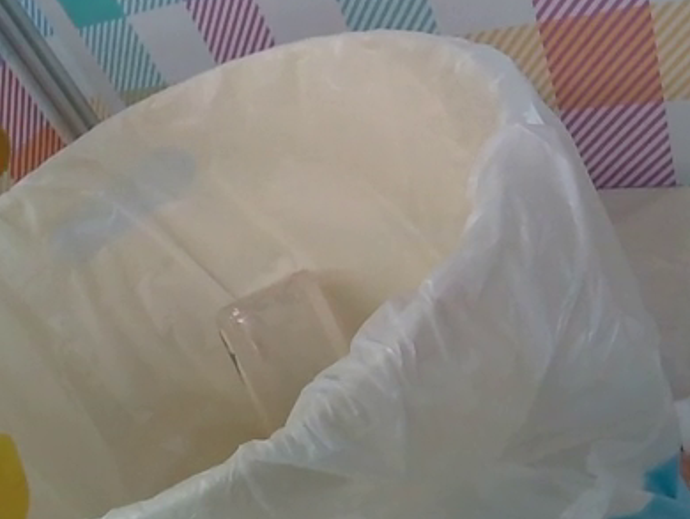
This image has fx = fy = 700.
From the lens, the spot at pixel column 689, row 80 is about 21.2 inches away.
Weighing the spot at pixel column 114, row 9 against the spot at pixel column 363, row 190 for camera distance, the nearer is the spot at pixel column 363, row 190.
Going straight from the spot at pixel column 114, row 9 to the spot at pixel column 363, row 190 covers 19.9 inches.
In this image, the depth of the spot at pixel column 533, row 454 is roughly 7.5 inches.
Depth-wise, of the spot at pixel column 662, row 185 and the spot at pixel column 285, row 310, the nearer is the spot at pixel column 285, row 310.
The camera depth at the spot at pixel column 2, row 289 is 13.1 inches.
